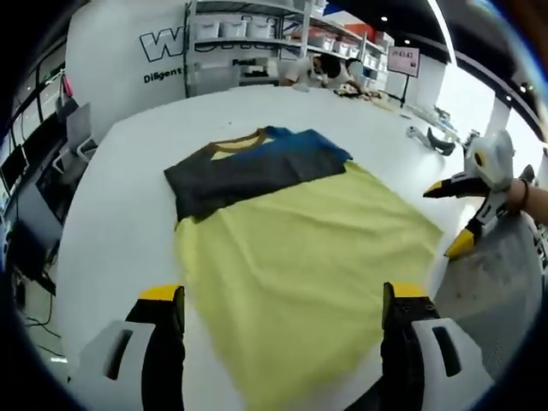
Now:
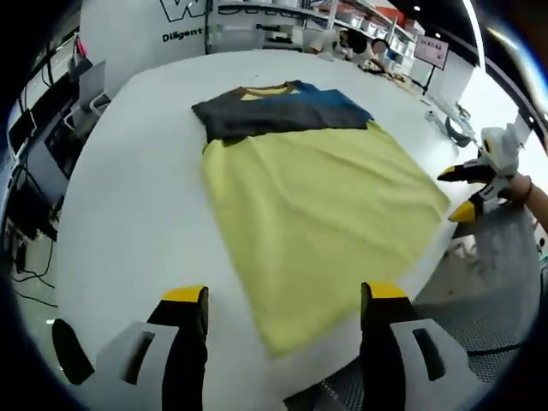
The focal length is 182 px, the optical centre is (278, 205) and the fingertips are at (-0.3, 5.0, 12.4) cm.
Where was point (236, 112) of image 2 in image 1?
[206, 179]
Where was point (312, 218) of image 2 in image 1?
[288, 295]
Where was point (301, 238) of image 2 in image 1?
[276, 317]
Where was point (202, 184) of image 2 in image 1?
[177, 266]
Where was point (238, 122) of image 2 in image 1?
[207, 191]
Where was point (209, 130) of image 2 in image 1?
[179, 205]
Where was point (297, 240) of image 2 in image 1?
[271, 320]
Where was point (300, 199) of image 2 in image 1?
[273, 277]
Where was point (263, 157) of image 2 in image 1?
[234, 231]
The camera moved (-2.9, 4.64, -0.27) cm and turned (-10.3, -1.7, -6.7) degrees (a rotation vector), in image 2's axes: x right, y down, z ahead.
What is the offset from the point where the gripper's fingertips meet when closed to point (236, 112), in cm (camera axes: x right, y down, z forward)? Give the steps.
Same point in image 1: (206, 179)
Lens distortion: too large to triangulate
Depth by eye ≈ 25.8 cm
Right of the camera ≈ -6.6 cm
Down from the camera ≈ -14.9 cm
Offset = (right, down, depth) − fingertips = (-6.6, -14.9, 25.8) − (-0.3, 5.0, 12.4) = (-6.3, -19.9, 13.4) cm
Would the fingertips close on that exact spot? no
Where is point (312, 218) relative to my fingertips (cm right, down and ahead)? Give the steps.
Same point in image 1: (288, 295)
Lens distortion: too large to triangulate
Depth by eye ≈ 18.0 cm
Right of the camera = (x − centre x) × depth / focal length = (312 − 278) × 18.0 / 182 = 3.4 cm
Down from the camera = (y − centre y) × depth / focal length = (218 − 205) × 18.0 / 182 = 1.3 cm
Offset = (right, down, depth) − fingertips = (3.4, 1.3, 18.0) − (-0.3, 5.0, 12.4) = (3.7, -3.7, 5.6) cm
Would the fingertips close on that exact spot? no
